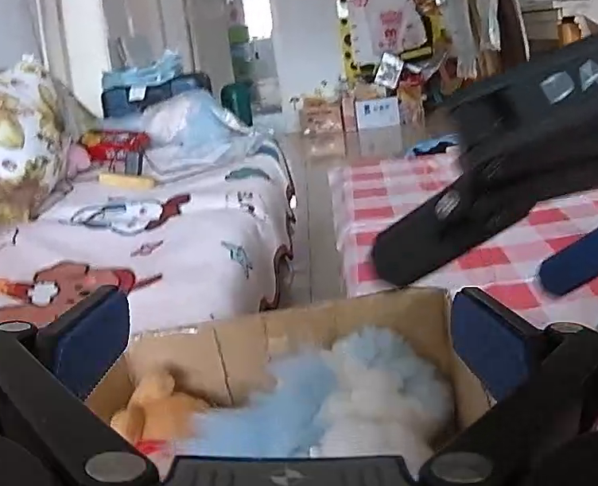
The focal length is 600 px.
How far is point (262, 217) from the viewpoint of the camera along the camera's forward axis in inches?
49.44

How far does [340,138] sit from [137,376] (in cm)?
387.1

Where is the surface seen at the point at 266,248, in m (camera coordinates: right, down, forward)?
(-0.064, 0.011, 1.186)

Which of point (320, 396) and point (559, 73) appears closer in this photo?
point (559, 73)

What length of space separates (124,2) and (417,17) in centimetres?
207.6

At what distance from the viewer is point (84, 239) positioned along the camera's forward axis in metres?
1.118

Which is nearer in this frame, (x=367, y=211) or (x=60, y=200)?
(x=367, y=211)

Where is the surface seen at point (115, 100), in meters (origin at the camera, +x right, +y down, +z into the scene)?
(-0.646, -0.488, 1.965)

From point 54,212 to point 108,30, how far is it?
1.915m

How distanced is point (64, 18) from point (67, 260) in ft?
7.364

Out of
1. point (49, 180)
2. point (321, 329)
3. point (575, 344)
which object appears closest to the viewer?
point (575, 344)

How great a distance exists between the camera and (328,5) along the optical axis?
4.053 m

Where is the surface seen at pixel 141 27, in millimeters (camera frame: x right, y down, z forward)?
(-1038, -1392, 3599)

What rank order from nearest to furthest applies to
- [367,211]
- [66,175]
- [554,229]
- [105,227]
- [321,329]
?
1. [321,329]
2. [554,229]
3. [367,211]
4. [105,227]
5. [66,175]

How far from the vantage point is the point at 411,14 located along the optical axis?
3.973m

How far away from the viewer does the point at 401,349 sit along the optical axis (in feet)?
1.034

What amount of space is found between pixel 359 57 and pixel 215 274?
3610mm

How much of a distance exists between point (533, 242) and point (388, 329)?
366 millimetres

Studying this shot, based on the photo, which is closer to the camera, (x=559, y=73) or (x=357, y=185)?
(x=559, y=73)

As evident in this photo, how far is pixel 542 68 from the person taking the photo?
104 millimetres

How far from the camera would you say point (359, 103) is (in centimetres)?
406.8

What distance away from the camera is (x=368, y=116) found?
13.437ft

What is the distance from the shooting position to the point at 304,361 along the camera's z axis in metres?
0.308
